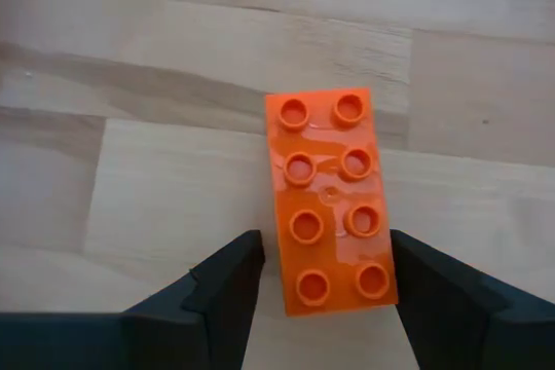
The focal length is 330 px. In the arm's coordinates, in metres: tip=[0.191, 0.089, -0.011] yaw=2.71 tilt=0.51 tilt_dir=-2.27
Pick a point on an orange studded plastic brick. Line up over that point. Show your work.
Orange studded plastic brick: at (332, 199)
Spot straight below the gripper: (316, 246)
Offset right in the image ≈ 0.001 m
Offset up in the image ≈ 0.014 m
Image right, in the arm's axes = (cos(yaw), sin(yaw)) = (cos(2.71), sin(2.71)) = (-0.908, 0.418)
Image up, in the arm's axes = (-sin(yaw), cos(yaw)) = (-0.418, -0.908)
Move = offset right × image right + offset up × image up = 0.001 × (-0.908, 0.418) + 0.014 × (-0.418, -0.908) = (-0.007, -0.012) m
Target = tip + move = (0.191, 0.089) + (-0.007, -0.012) = (0.184, 0.077) m
Distance to move = √((-0.007)² + (-0.012)²) = 0.014 m
Lined up already (within 0.02 m)? 0.014 < 0.02, so yes
